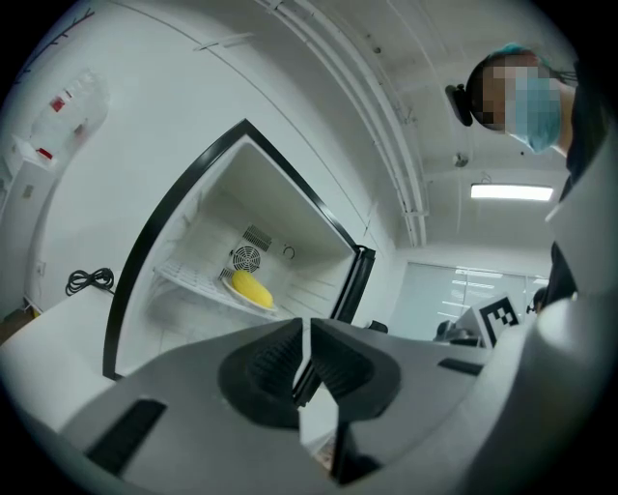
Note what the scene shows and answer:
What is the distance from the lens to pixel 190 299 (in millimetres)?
307

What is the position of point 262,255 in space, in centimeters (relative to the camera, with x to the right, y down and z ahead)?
(-14.3, 2.5, 44.1)

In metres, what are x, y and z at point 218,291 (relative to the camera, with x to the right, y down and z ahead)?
(-0.173, 0.085, 0.250)

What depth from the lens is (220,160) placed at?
168 millimetres

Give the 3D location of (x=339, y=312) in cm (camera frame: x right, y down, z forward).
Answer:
(7.9, 16.6, 34.9)

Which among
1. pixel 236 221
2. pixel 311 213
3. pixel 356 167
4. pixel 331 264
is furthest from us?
pixel 356 167

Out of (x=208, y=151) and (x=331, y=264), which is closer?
(x=208, y=151)

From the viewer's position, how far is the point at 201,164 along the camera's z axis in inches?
5.93

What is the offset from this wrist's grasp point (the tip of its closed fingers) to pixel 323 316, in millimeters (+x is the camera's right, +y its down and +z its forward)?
(33, 124, 243)

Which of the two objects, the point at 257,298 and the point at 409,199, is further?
the point at 409,199

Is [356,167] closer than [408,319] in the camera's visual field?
Yes

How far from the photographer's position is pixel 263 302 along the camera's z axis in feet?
0.89

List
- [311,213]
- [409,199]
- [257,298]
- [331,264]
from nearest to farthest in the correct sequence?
[257,298]
[311,213]
[331,264]
[409,199]

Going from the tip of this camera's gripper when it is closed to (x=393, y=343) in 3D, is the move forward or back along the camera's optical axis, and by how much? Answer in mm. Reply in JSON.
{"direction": "back", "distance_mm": 50}

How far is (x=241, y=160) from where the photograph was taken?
0.740ft

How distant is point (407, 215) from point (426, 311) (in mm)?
1766

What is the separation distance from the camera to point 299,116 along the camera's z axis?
1.01 m

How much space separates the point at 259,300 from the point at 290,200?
21.2cm

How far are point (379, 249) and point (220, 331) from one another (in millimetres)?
2312

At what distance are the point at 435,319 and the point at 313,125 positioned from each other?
3.31 meters

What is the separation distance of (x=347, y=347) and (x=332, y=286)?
32.8cm

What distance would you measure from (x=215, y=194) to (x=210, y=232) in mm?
100

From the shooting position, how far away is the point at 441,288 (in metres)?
2.08

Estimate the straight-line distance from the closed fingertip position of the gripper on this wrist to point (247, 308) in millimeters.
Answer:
191

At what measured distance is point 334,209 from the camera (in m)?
1.40

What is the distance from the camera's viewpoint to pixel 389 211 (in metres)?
2.33

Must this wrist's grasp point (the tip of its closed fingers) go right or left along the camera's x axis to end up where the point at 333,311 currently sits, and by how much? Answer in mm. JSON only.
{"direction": "right", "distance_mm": 58}
